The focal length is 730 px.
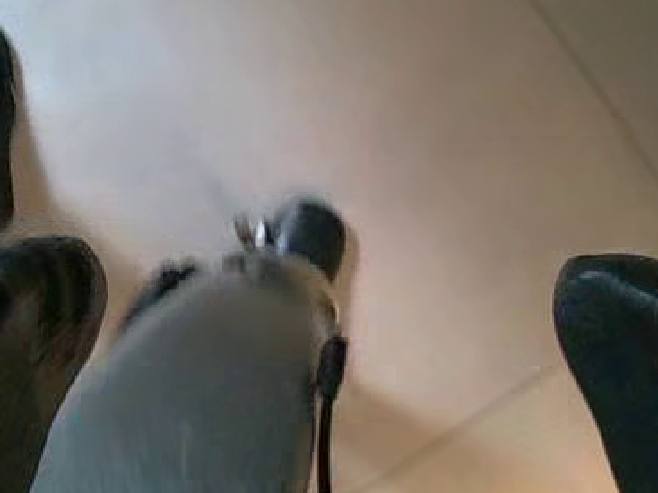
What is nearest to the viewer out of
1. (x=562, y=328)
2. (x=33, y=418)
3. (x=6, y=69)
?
(x=33, y=418)

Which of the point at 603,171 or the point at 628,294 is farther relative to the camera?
the point at 603,171

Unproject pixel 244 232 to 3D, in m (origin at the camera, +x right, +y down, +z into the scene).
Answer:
(-0.072, -0.012, 0.617)

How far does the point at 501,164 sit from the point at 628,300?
538 millimetres

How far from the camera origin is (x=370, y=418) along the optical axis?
0.658 metres

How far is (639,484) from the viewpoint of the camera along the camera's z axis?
0.086 m

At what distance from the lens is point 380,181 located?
61.0 cm

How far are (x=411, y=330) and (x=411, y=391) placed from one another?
0.184ft

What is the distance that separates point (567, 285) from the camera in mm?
100

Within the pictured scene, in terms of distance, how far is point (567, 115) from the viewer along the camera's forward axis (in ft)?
1.972

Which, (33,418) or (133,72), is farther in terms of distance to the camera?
(133,72)

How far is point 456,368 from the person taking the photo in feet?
2.121

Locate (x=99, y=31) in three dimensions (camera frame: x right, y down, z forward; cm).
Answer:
(-19.0, -17.8, 58.3)

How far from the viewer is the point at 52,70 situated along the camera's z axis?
0.592m

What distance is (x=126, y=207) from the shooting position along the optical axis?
614 millimetres

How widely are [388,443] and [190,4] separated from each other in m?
0.416

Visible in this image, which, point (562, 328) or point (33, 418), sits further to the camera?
point (562, 328)

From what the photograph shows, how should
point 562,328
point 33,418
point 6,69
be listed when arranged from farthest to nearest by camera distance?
point 6,69, point 562,328, point 33,418

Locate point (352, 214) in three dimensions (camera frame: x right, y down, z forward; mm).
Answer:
(19, -27, 616)

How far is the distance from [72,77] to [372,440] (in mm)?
409

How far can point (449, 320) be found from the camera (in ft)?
2.090

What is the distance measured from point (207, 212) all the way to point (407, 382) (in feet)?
0.756

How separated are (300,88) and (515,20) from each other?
0.180 m
